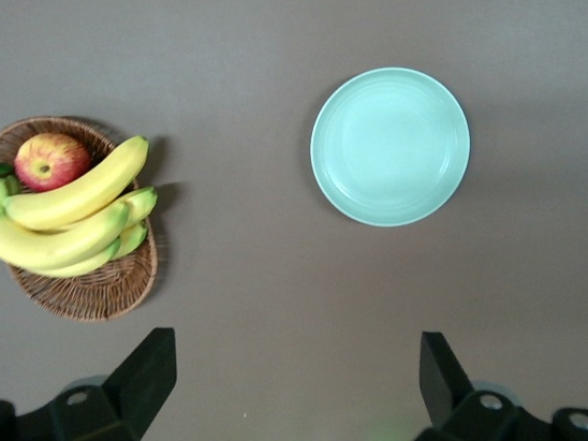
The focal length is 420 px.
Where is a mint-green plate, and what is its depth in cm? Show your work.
Pixel: (390, 145)
Edges: (311, 147), (469, 147)
Size in the image = 469 - 311 = 158 px
Actual size ≈ 19.8 cm
Depth = focal length · actual size / size in the image = 420 · 19.8 / 158 = 52.6 cm
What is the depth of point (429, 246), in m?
0.580
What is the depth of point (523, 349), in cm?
62.1
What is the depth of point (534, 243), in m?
0.579
